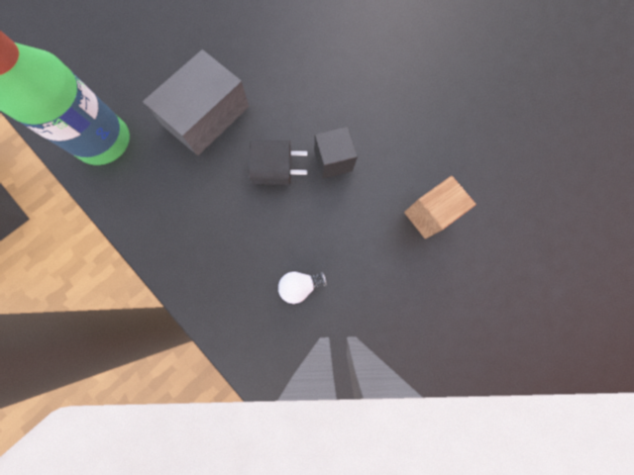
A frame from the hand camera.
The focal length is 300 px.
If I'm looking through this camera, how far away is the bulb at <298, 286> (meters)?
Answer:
The range from the camera to the bulb at <298, 286> is 0.244 meters.
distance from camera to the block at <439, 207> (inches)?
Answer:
The camera sees the block at <439, 207> at a depth of 9.7 inches.
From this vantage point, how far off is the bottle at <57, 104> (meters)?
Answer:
From the viewpoint of this photo, the bottle at <57, 104> is 0.216 meters away.
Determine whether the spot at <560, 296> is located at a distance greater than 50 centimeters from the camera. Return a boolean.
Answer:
False
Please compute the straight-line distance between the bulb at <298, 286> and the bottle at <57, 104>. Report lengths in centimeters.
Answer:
The bulb at <298, 286> and the bottle at <57, 104> sit about 22.1 centimeters from each other.
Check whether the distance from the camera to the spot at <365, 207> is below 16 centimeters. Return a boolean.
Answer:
False
